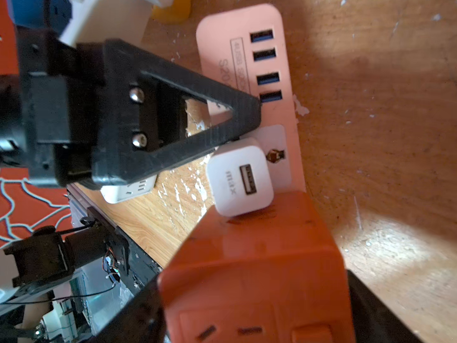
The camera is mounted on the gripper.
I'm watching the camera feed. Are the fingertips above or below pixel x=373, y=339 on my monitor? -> In the shot, the fingertips are above pixel x=373, y=339.
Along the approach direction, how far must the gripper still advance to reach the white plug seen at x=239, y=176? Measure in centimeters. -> It's 2.1 centimetres.
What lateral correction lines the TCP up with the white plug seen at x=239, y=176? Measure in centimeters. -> 0.7 centimetres left to line up with the white plug seen at x=239, y=176.
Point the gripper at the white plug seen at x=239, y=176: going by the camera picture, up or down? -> Up.
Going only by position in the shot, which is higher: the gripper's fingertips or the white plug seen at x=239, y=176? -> In the shot, the white plug seen at x=239, y=176 appears higher than the gripper's fingertips.
